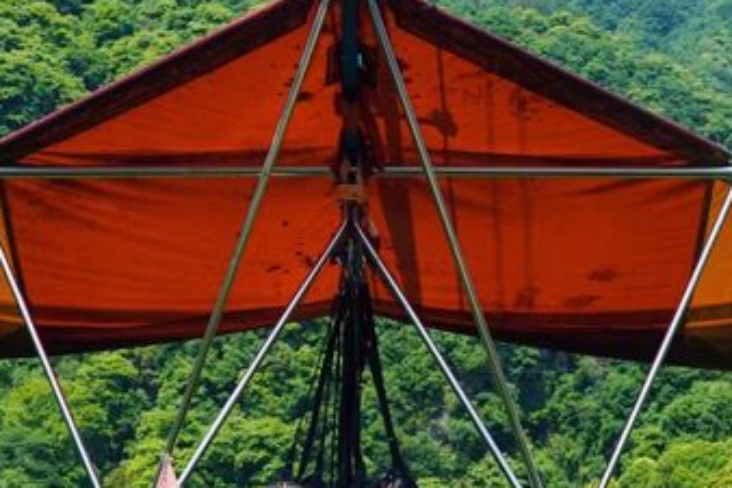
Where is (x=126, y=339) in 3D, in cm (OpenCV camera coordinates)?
(-143, 57, 1442)

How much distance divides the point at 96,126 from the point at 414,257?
2940mm

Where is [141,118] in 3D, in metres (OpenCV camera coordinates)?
(-1.06, -0.59, 11.45)

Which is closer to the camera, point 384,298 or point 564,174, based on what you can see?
point 564,174

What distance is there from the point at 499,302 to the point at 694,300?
1111 mm

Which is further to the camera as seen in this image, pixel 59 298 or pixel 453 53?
pixel 59 298

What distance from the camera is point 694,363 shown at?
14.6 m

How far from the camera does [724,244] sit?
1292 centimetres

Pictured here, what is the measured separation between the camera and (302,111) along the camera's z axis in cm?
1189

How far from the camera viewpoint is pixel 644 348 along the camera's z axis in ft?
47.0

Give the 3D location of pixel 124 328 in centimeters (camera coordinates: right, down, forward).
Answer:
(-142, 50, 1427)

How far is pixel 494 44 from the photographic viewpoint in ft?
35.8

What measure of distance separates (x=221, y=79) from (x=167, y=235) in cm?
238

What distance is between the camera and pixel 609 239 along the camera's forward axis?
13211 millimetres

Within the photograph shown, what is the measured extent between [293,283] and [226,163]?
2116 millimetres

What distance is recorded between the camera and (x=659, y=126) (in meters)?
11.3

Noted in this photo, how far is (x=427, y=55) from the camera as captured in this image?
11.2 m

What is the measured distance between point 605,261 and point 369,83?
258 centimetres

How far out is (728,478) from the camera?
261 ft

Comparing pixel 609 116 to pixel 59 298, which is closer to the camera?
pixel 609 116

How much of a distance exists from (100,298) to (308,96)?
8.90 feet
